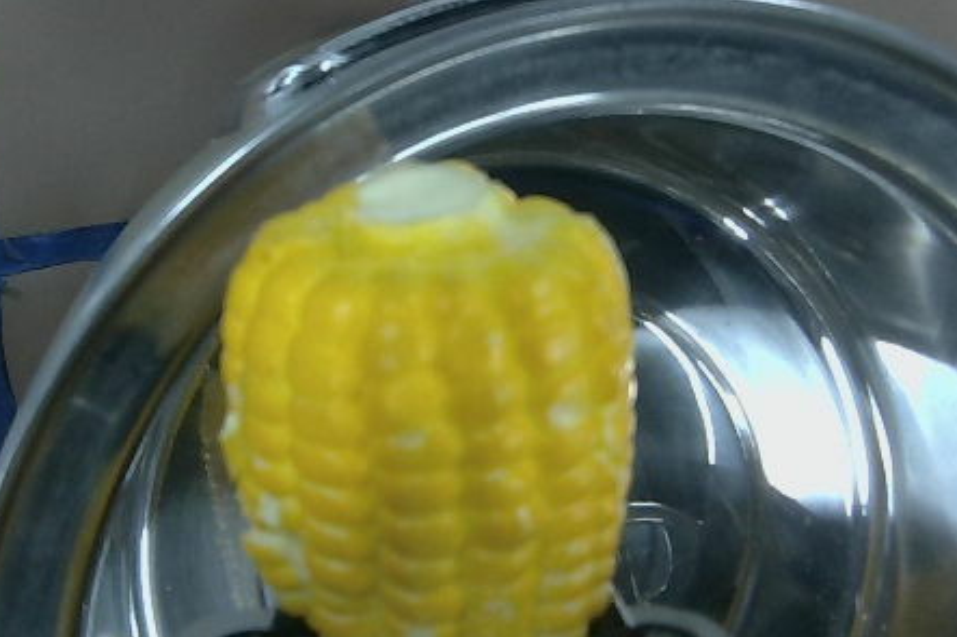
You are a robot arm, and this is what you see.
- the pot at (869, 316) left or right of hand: Right.
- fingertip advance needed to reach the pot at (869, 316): 0.080 m.
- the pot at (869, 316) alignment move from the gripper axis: Right 0.108 m, up 0.023 m.
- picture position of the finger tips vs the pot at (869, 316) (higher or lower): Lower.
